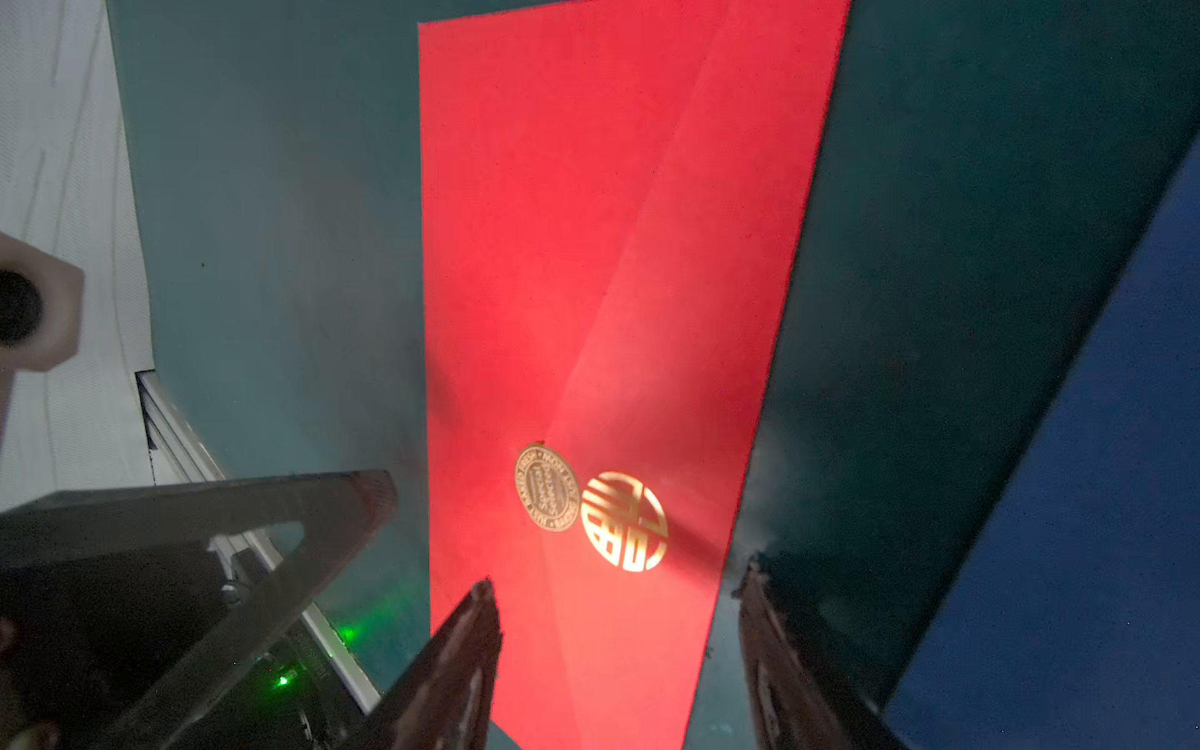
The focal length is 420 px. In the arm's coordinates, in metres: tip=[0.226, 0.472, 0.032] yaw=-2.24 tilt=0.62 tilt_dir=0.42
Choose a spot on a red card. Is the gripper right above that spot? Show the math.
Red card: at (622, 123)
Going straight down, the gripper lands at: (644, 568)
Offset right in the picture ≈ -0.006 m
Offset up in the picture ≈ 0.098 m
Picture right, in the arm's axes = (cos(yaw), sin(yaw)) = (cos(-2.24), sin(-2.24)) = (-0.620, -0.784)
Picture up, in the arm's axes = (-sin(yaw), cos(yaw)) = (0.784, -0.620)
Move = offset right × picture right + offset up × picture up = -0.006 × (-0.620, -0.784) + 0.098 × (0.784, -0.620) = (0.081, -0.056) m
Goal = tip + move = (0.226, 0.472) + (0.081, -0.056) = (0.307, 0.416) m
Length of the move = √(0.081² + (-0.056)²) = 0.098 m
Lined up (within 0.02 m)? 0.098 ≥ 0.02, so no
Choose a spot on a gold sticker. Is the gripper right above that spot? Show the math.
Gold sticker: at (622, 522)
Going straight down, the gripper lands at: (644, 568)
Offset right in the picture ≈ -0.007 m
Offset up in the picture ≈ 0.010 m
Picture right, in the arm's axes = (cos(yaw), sin(yaw)) = (cos(-2.24), sin(-2.24)) = (-0.620, -0.784)
Picture up, in the arm's axes = (-sin(yaw), cos(yaw)) = (0.784, -0.620)
Move = offset right × picture right + offset up × picture up = -0.007 × (-0.620, -0.784) + 0.010 × (0.784, -0.620) = (0.012, -0.001) m
Goal = tip + move = (0.226, 0.472) + (0.012, -0.001) = (0.238, 0.471) m
Length of the move = √(0.012² + (-0.001)²) = 0.012 m
Lined up (within 0.02 m)? 0.012 < 0.02, so yes
